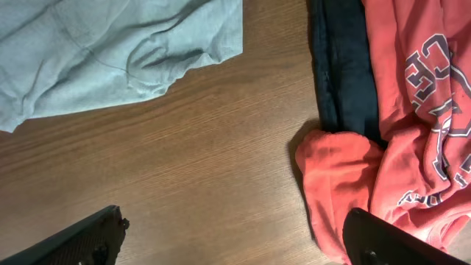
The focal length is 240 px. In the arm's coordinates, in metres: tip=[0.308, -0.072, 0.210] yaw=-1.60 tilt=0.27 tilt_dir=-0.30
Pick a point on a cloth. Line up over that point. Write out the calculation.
Cloth: at (97, 54)
Where the gripper would land: (221, 130)
Error right in the picture ~ -0.148 m
Error up in the picture ~ 0.094 m
Picture right, in the arm's axes = (cos(yaw), sin(yaw)) = (cos(-1.60), sin(-1.60)) = (-0.029, -1.000)
Picture up, in the arm's axes = (-sin(yaw), cos(yaw)) = (1.000, -0.029)
Move = error right * picture right + error up * picture up = -0.148 * (-0.029, -1.000) + 0.094 * (1.000, -0.029) = (0.098, 0.145) m
Target = tip + move = (0.308, -0.072) + (0.098, 0.145) = (0.406, 0.073) m
Distance to move = sqrt(0.098**2 + 0.145**2) = 0.175 m
Lined up to begin with (within 0.02 m)? 0.175 >= 0.02, so no
